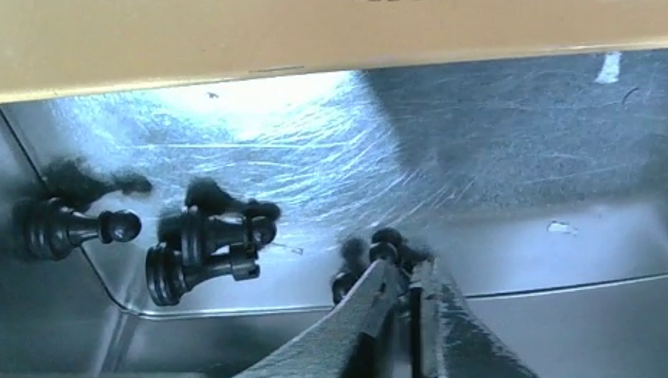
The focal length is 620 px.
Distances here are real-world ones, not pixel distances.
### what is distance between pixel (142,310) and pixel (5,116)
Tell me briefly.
The distance is about 7.3 centimetres.

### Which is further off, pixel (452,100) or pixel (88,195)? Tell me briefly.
The more distant is pixel (88,195).

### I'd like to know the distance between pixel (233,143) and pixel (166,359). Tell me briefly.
Somewhere around 7.5 centimetres.

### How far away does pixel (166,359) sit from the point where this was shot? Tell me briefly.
19.7 centimetres or so.

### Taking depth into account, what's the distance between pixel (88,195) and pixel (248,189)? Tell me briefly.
It's about 4.1 centimetres.

